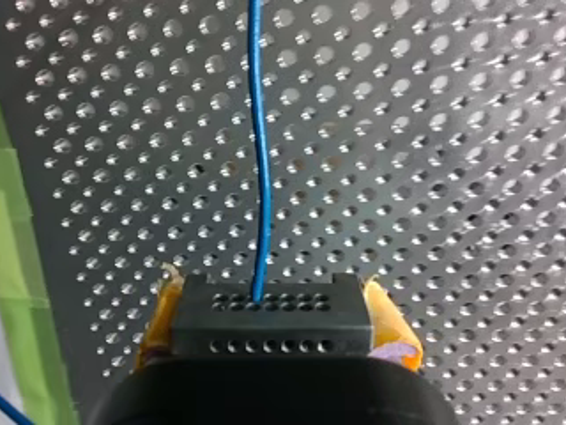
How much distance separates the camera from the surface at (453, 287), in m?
0.334 meters
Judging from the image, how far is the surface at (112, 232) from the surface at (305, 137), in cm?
14.0 centimeters
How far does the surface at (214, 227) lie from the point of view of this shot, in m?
0.332 meters
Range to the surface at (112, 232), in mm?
341 millimeters
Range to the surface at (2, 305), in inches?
14.5 inches
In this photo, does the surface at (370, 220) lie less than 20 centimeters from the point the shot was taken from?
No
